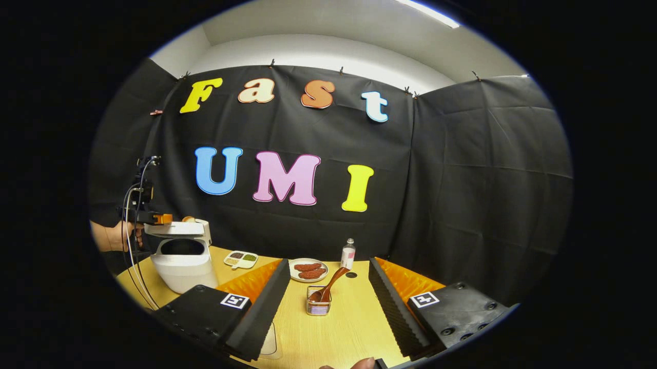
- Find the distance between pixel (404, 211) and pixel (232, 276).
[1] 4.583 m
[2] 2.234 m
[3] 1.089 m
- [3] 1.089 m
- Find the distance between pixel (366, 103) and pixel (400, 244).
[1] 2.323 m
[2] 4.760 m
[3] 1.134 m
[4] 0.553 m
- [3] 1.134 m
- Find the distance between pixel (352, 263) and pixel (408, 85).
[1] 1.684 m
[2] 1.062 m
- [1] 1.684 m
